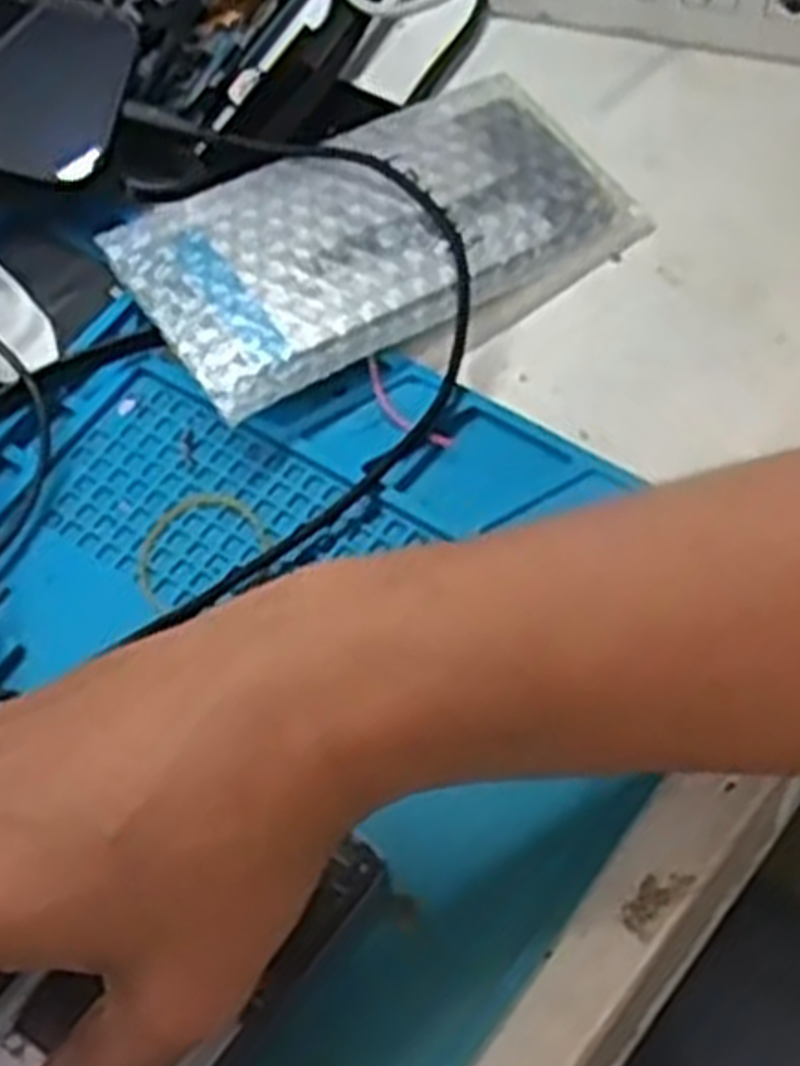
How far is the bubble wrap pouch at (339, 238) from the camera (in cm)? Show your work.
Opposite edges: (162, 340), (600, 170)
True span ≈ 16.1 cm
Span in pixels = sqrt((600 - 162)^2 + (340 - 170)^2) = 470 px
Focal length ≈ 1430 px
Depth = focal length * true span / span in pixels = 1430 * 16.1 / 470 = 49.0 cm
